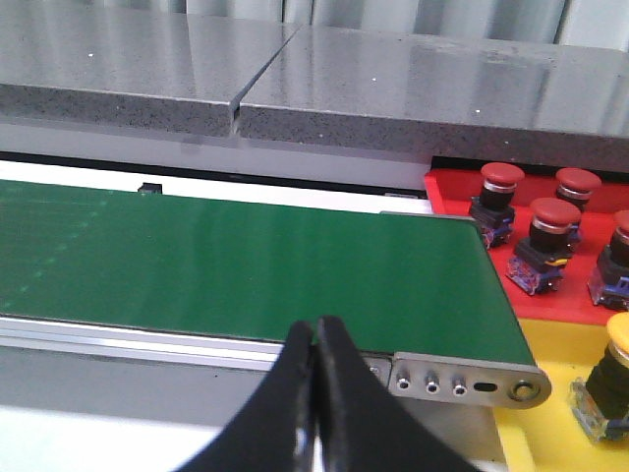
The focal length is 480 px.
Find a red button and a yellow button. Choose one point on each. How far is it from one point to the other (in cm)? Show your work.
Red button: pixel (555, 211), depth ≈ 38.4 cm
Yellow button: pixel (619, 322), depth ≈ 27.4 cm
Offset in the image plane ≈ 6.7 cm
Depth offset = 38.4 - 27.4 = 11.0 cm
Distance = √(offset in the image plane² + depth offset²) = √(6.7² + 11.0²) = 12.9 cm
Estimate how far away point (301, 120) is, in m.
0.520
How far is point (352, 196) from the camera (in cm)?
56.2
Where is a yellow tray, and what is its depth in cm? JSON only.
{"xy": [543, 438], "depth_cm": 29.3}
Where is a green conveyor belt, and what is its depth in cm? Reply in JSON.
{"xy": [232, 269], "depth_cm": 30.8}
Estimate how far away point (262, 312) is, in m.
0.276
